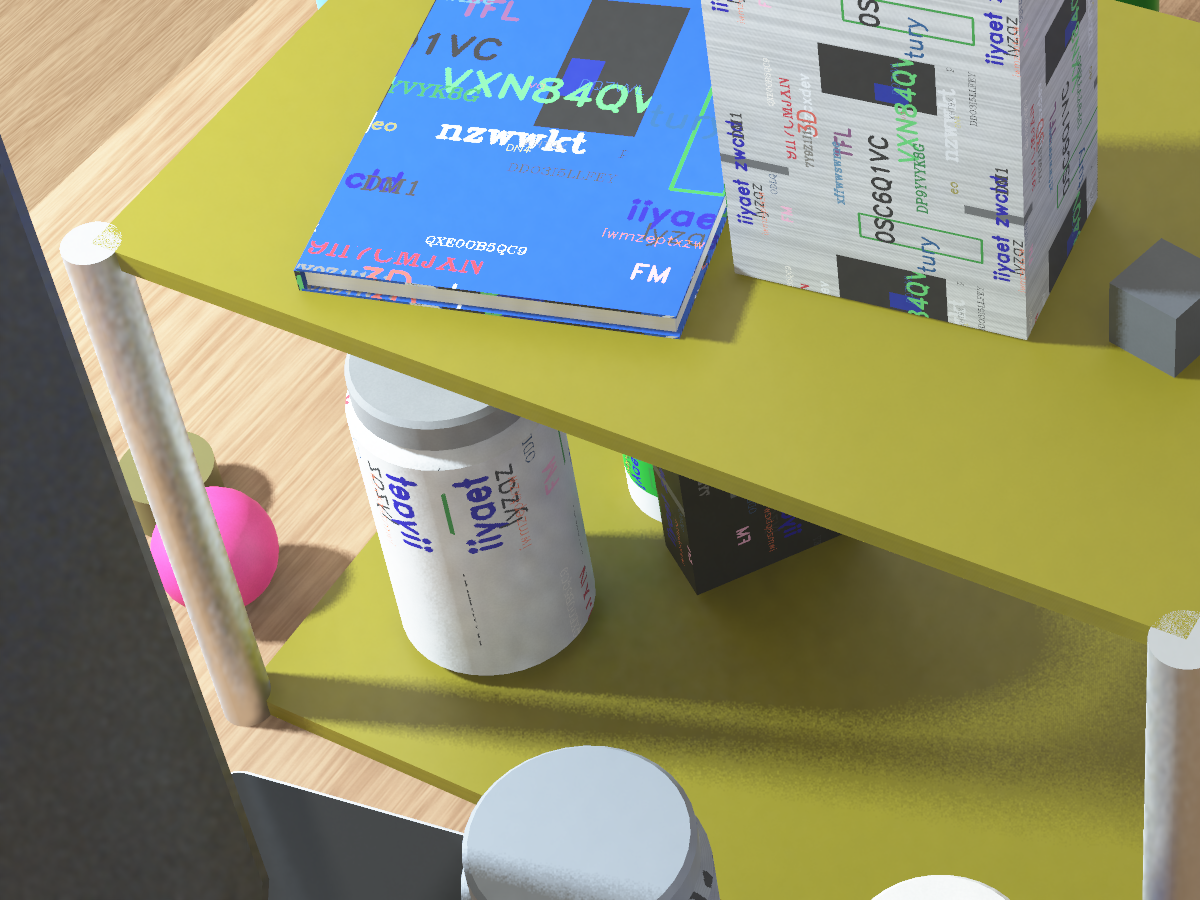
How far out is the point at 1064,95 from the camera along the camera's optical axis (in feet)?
2.76

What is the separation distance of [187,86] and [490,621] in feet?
1.40

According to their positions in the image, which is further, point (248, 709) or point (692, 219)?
point (248, 709)

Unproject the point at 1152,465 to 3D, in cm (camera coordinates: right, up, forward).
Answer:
(15.8, -0.4, 83.1)

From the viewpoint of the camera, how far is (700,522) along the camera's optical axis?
110.2cm

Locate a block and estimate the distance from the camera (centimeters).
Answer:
(1158, 308), 83.9 centimeters

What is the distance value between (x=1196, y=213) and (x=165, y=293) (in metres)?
0.55

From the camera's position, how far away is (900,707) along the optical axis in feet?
3.55

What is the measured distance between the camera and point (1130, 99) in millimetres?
938

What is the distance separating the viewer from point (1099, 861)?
3.362 feet

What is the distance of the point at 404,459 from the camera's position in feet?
3.37

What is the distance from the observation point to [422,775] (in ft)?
3.59

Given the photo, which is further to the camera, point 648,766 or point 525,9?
point 525,9

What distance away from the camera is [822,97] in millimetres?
834

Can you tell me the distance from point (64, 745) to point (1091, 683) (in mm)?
482

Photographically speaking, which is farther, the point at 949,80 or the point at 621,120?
the point at 621,120

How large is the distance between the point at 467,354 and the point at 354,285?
0.05 metres

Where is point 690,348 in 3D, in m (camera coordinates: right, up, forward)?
(0.028, 0.031, 0.886)
